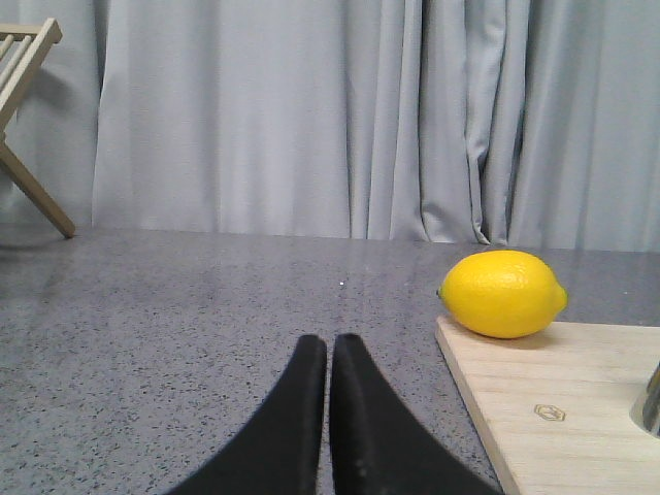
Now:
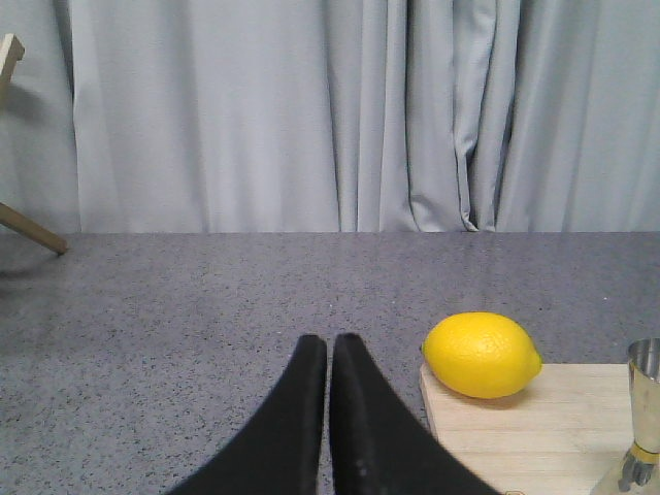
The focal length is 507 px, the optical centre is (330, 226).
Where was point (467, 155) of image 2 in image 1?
[479, 161]
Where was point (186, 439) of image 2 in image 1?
[186, 364]
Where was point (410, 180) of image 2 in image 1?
[422, 190]
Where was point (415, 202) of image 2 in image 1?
[426, 212]
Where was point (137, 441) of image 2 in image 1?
[134, 363]
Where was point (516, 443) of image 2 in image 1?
[544, 373]
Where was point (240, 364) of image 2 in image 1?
[247, 316]
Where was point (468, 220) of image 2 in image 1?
[480, 231]
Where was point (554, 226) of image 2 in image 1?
[567, 243]
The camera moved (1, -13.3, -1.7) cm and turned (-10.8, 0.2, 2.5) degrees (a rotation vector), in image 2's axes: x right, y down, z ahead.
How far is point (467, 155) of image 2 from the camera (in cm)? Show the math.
In image 1: (479, 161)
Lens distortion: small
Corrected for the turn = (479, 161) rotated by (10.8, -0.2, -2.5) degrees = (478, 54)
Parallax in y = 54 - 155 = -101 px
Pixels from centre = 54 - 226 = -172 px
Depth = (focal length × move down - pixels from centre × move ahead) / parallax = (507 × (-13.3) - (-172) × (-1.7)) / (-101) = (-6743.1 - 292.4) / (-101) = -7035.5 / (-101) = 69.7 cm
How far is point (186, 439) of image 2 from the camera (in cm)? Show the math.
In image 1: (186, 364)
Lens distortion: small
Corrected for the turn = (186, 364) rotated by (10.8, -0.2, -2.5) degrees = (193, 271)
Parallax in y = 271 - 439 = -168 px
Pixels from centre = 271 - 226 = 45 px
Depth = (focal length × move down - pixels from centre × move ahead) / parallax = (507 × (-13.3) - 45 × (-1.7)) / (-168) = (-6743.1 - (-76.5)) / (-168) = -6666.6 / (-168) = 39.7 cm
